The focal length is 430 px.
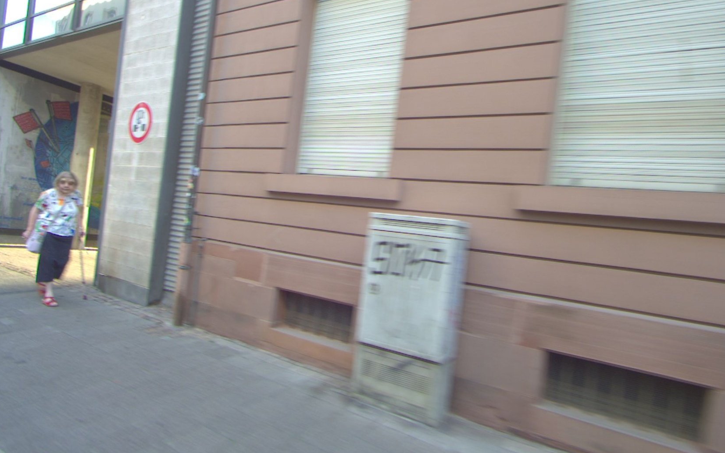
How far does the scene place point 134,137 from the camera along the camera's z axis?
6326 mm

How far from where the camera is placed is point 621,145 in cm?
328

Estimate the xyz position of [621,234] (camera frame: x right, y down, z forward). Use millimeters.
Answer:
(1822, 55, 3009)

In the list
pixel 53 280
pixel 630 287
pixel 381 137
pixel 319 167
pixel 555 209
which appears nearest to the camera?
pixel 630 287

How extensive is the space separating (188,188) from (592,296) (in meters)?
5.03

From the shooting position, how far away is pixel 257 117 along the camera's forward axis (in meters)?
5.04

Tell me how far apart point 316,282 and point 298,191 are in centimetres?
94

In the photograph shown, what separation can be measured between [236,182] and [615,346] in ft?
13.5

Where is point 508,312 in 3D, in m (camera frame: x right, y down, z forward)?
(1.13, 0.64, 3.32)

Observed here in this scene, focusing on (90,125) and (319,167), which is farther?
(90,125)

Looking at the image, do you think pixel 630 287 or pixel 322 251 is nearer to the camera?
pixel 630 287

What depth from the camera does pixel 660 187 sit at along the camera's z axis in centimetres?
314

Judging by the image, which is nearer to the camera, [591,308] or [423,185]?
[591,308]

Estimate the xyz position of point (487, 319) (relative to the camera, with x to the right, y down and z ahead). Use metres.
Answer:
(0.99, 0.71, 3.40)

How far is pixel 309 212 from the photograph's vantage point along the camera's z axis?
4522mm

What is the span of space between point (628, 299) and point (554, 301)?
48 cm

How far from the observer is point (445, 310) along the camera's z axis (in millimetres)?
3249

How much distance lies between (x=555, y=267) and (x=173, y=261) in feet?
16.2

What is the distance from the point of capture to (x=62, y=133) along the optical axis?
11674 mm

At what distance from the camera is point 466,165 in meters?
3.65

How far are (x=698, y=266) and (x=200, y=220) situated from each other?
496 centimetres

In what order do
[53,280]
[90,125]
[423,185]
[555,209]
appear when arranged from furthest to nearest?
[90,125]
[53,280]
[423,185]
[555,209]

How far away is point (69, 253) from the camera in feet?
19.3
